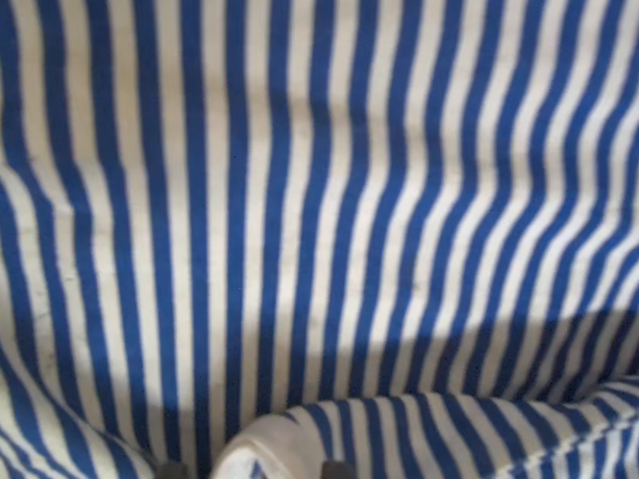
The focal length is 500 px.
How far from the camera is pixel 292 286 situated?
142mm

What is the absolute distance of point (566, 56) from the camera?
126mm

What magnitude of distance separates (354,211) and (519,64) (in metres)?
0.051

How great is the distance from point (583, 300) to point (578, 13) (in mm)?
82

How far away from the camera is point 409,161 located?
0.429 feet

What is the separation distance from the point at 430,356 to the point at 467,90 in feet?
0.258

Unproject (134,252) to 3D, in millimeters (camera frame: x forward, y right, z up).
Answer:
(126, -49, -3)

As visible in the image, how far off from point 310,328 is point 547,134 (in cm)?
8.0

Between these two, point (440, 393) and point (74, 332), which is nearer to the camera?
point (74, 332)

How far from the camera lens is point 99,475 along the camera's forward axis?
146mm

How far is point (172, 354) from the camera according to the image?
0.144 meters

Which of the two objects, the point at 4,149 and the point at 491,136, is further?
the point at 491,136

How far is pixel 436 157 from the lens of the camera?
0.433ft

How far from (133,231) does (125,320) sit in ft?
0.086

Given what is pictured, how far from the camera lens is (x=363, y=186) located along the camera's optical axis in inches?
5.17

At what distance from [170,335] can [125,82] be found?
67mm

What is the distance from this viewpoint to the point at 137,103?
109 millimetres

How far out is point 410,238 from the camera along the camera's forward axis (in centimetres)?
14.2

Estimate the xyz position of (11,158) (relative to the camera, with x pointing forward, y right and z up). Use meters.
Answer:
(0.108, -0.072, 0.017)

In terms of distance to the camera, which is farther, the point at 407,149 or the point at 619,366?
the point at 619,366

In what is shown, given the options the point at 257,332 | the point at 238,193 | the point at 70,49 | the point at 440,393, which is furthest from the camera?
the point at 440,393

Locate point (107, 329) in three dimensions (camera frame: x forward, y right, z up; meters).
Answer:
(0.135, -0.059, -0.023)

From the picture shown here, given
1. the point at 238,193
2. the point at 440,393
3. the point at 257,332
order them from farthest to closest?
the point at 440,393 > the point at 257,332 > the point at 238,193
